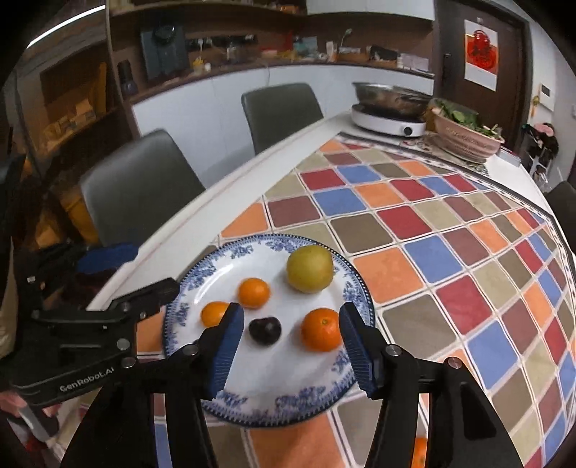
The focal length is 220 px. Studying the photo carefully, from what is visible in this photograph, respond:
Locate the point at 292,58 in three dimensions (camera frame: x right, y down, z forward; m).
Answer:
(0.009, -1.509, 1.283)

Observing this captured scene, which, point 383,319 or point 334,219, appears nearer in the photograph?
point 383,319

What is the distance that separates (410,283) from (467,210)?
0.228m

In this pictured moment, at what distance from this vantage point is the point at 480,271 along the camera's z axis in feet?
0.721

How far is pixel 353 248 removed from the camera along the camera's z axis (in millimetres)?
270

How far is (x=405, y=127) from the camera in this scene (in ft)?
1.591

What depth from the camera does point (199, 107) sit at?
2.433 feet

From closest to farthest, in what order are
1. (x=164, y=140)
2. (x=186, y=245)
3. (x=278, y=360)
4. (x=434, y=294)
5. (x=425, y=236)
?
1. (x=278, y=360)
2. (x=434, y=294)
3. (x=425, y=236)
4. (x=186, y=245)
5. (x=164, y=140)

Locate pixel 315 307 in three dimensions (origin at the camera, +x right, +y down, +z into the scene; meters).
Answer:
(0.025, 0.059, 0.217)

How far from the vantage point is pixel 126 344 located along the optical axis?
79 mm

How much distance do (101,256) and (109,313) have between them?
2.69 inches

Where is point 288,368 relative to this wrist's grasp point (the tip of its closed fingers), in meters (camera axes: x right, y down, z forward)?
(-0.003, 0.070, 0.048)

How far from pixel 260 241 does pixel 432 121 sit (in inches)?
26.24

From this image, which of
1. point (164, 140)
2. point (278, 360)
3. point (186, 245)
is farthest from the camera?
point (164, 140)

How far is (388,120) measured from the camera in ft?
1.629

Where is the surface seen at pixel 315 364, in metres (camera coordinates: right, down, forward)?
(0.021, 0.103, 0.177)

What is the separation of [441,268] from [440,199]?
0.169 m

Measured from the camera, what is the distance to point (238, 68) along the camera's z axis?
2.598 feet

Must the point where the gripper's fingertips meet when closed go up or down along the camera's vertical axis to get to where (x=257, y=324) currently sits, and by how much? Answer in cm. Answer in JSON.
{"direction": "down", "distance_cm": 3.1}

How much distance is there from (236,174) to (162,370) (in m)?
0.429

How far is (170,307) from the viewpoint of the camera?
21.5cm

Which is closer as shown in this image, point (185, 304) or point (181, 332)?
point (181, 332)

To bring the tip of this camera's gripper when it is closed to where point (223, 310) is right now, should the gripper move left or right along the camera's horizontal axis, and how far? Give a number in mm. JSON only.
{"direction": "left", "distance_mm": 64}

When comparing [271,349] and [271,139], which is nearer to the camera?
[271,349]

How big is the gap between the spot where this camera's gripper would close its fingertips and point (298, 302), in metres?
0.096

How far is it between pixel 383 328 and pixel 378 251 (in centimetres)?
10.3

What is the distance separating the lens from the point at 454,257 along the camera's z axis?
0.794 feet
